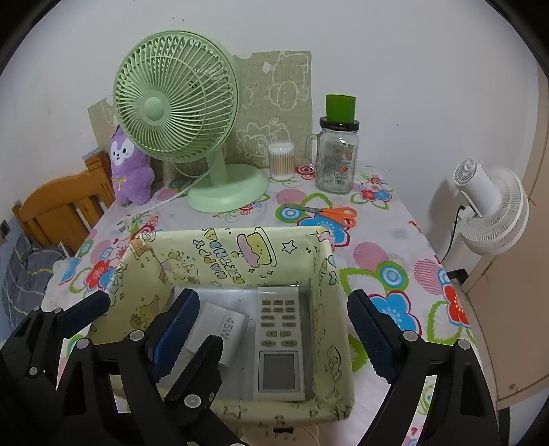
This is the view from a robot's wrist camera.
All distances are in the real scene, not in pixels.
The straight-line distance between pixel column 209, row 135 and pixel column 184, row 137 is 3.6 cm.
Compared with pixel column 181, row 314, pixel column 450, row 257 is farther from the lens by 73.8 cm.
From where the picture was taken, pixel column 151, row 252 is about 20.2 cm away.
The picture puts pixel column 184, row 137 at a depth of 25.1 cm.
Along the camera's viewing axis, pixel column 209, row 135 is 26.3 cm out.
